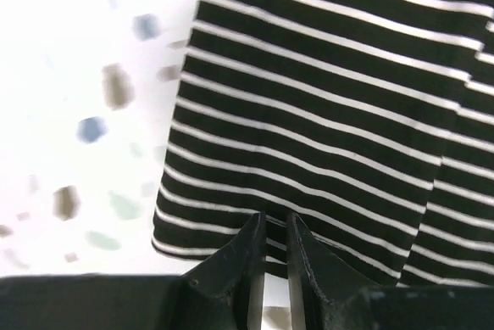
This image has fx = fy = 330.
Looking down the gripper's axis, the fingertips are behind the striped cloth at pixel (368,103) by 2.5 cm.
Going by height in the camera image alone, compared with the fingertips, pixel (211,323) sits lower.
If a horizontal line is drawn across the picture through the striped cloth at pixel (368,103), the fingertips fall below it.
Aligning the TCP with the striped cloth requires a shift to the right.
